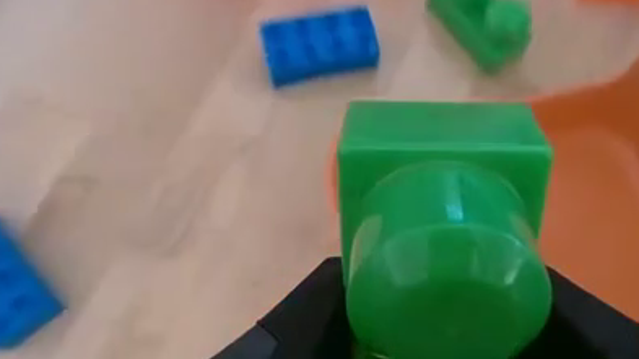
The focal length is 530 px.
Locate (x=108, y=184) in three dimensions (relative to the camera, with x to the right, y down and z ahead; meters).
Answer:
(-0.109, 0.003, 0.289)

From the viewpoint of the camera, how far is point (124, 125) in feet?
0.98

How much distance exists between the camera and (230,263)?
275mm

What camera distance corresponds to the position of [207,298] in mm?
270

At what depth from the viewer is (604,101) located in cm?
27.2

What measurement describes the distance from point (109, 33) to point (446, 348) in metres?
0.30

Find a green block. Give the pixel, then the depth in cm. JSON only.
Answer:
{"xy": [444, 291], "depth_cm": 6.7}

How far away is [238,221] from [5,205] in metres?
0.12

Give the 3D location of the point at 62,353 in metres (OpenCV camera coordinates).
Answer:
(-0.122, 0.084, 0.264)

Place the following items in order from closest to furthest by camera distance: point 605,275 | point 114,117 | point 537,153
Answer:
point 537,153, point 605,275, point 114,117

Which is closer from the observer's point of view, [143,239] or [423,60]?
[143,239]

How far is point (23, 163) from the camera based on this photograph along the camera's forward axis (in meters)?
0.29

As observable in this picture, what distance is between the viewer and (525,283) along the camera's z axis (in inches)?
2.61

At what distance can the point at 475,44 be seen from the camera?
298 mm

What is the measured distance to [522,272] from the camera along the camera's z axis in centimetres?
6.6

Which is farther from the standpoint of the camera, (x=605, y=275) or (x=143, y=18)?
(x=143, y=18)

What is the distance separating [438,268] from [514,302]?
0.01m

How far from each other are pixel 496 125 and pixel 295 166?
207mm
